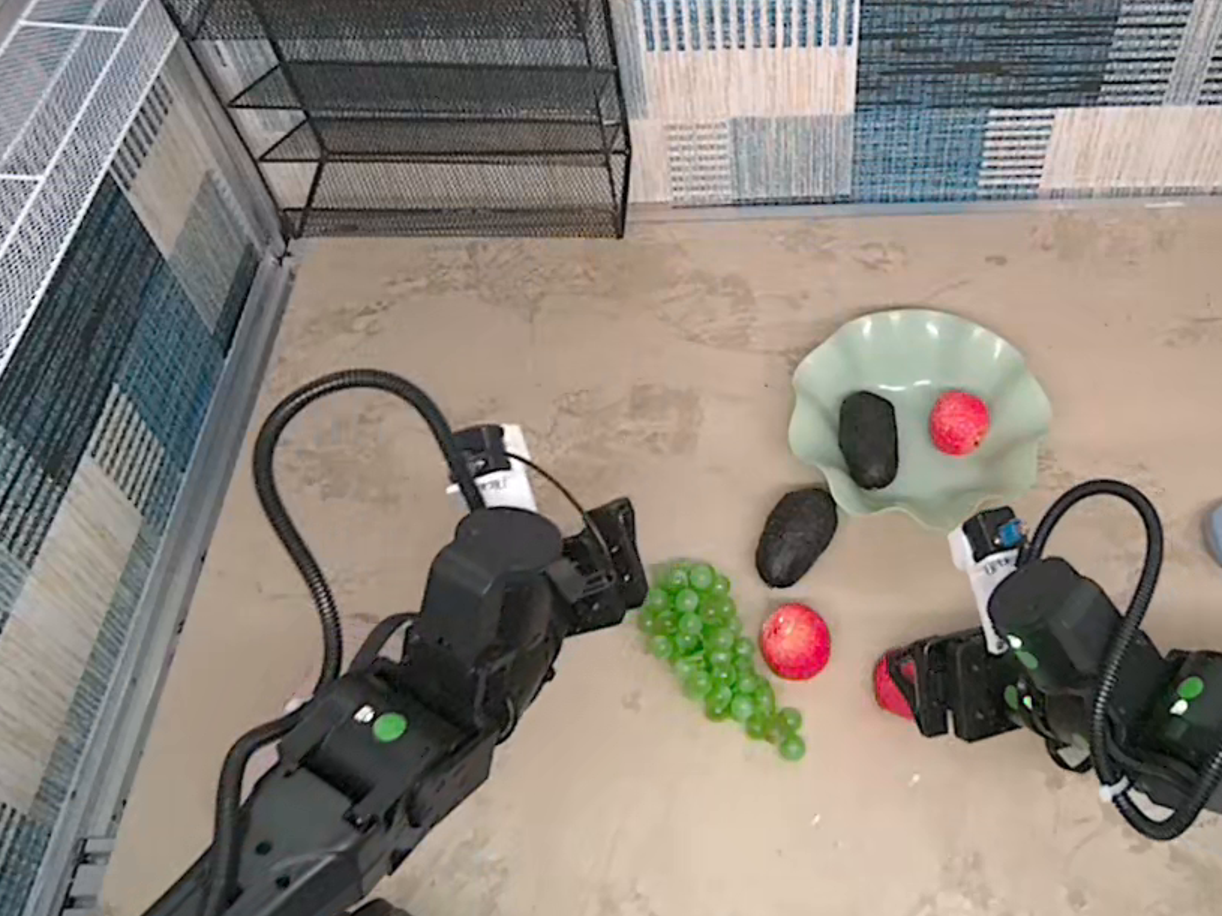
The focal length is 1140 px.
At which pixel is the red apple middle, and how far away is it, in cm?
(795, 640), 87.6 cm
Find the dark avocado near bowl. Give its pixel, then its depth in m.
(799, 526), 0.933 m
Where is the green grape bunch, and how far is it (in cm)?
(687, 613), 88.7 cm
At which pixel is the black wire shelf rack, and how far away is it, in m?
(387, 68), 1.124 m
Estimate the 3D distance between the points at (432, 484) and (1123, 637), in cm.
63.7
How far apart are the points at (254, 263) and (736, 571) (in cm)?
67.8
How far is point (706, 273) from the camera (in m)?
1.18
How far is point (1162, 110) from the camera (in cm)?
119.3
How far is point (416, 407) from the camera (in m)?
0.62
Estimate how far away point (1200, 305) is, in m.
1.16
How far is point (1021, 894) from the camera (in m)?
0.81
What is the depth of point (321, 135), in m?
1.16
